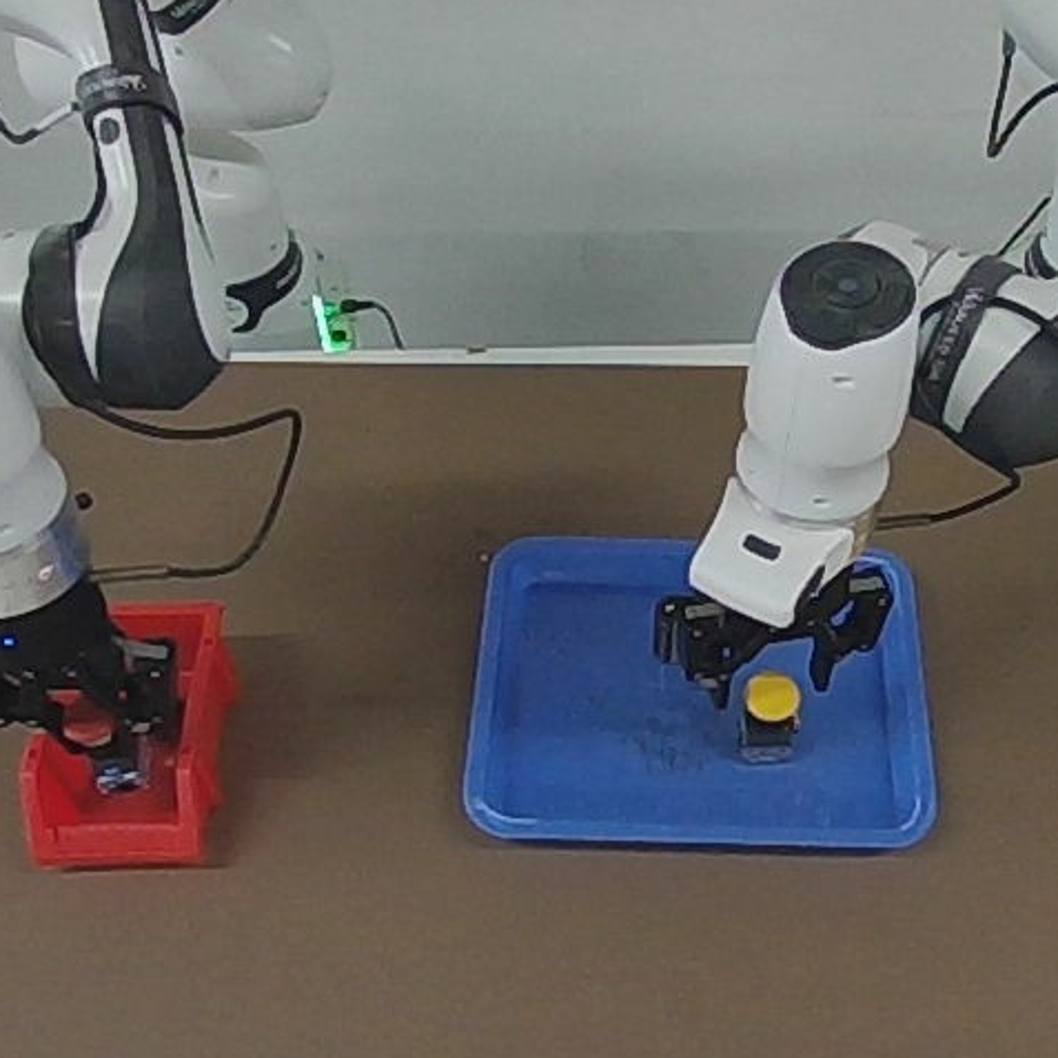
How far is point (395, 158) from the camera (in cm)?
177.4
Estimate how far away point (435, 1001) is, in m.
0.898
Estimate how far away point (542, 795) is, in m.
0.987
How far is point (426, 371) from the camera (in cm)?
123.6
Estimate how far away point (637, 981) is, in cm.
90.8
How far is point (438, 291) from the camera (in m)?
1.954
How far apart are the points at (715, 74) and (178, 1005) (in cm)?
129.5
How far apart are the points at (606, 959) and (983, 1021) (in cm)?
25.3
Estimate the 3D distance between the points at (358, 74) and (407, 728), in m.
1.031
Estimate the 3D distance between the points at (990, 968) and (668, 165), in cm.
124.2
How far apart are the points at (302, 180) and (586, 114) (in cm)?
39.3
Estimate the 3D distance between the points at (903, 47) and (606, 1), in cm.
37.2
